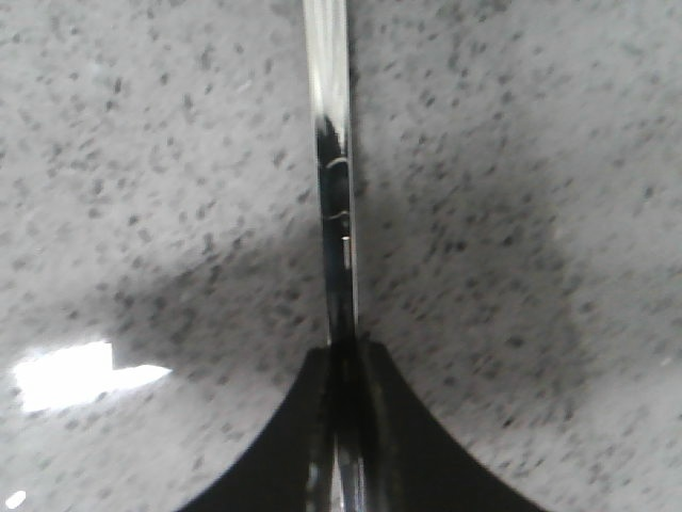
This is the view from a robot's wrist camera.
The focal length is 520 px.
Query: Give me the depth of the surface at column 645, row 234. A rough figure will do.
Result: approx. 12cm
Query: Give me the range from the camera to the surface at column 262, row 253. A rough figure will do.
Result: approx. 12cm
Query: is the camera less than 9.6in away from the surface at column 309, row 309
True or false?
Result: true
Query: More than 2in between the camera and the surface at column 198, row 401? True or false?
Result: true
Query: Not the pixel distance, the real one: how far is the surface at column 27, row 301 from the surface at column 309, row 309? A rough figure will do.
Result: approx. 6cm
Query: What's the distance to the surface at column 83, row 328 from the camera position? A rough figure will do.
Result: approx. 12cm
